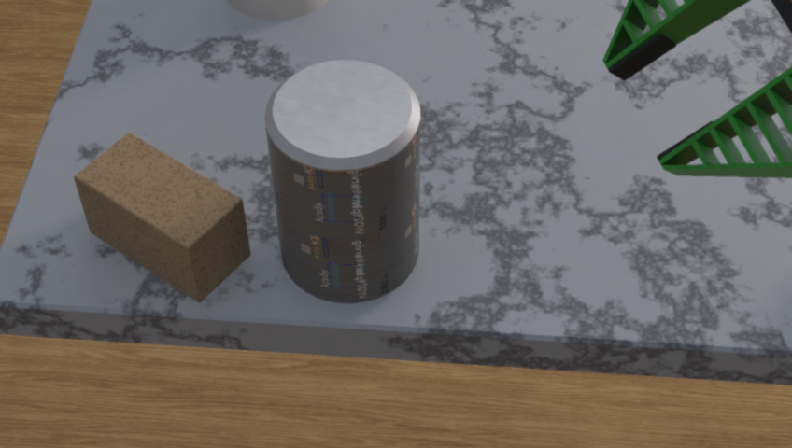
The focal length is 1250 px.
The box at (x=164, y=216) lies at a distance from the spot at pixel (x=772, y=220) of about 329 mm.
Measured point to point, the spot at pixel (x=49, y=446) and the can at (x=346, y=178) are 1190 mm apart.
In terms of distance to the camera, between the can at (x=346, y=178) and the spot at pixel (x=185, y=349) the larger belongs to the spot at pixel (x=185, y=349).
